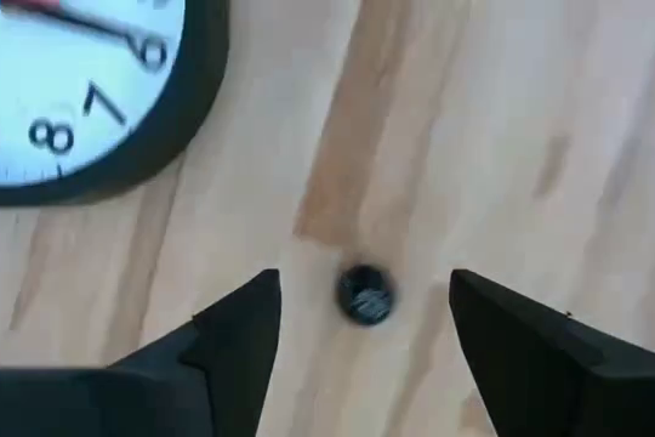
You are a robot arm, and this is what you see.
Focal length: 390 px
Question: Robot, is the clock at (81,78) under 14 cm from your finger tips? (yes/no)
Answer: No

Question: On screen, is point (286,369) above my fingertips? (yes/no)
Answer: No

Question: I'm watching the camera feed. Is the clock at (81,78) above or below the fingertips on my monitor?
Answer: Above

